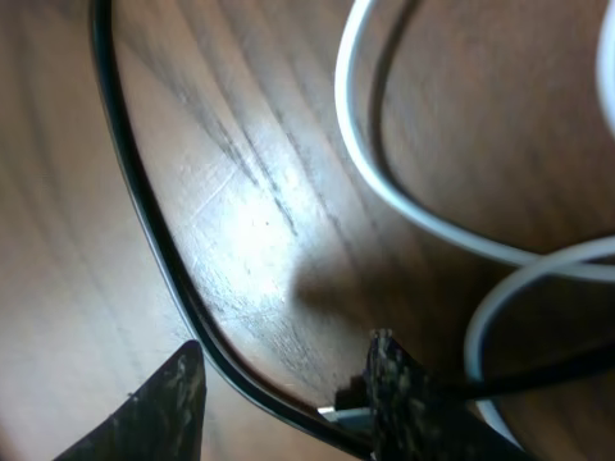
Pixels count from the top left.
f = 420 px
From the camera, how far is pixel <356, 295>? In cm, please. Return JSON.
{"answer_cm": 10.8}
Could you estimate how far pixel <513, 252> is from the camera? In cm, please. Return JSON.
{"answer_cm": 9.2}
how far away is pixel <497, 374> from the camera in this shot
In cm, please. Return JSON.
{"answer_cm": 10.0}
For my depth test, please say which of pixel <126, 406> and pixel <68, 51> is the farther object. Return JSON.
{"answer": "pixel <68, 51>"}
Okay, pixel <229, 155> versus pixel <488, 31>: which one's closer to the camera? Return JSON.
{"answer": "pixel <488, 31>"}
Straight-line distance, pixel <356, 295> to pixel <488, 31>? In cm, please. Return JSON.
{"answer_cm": 6.5}
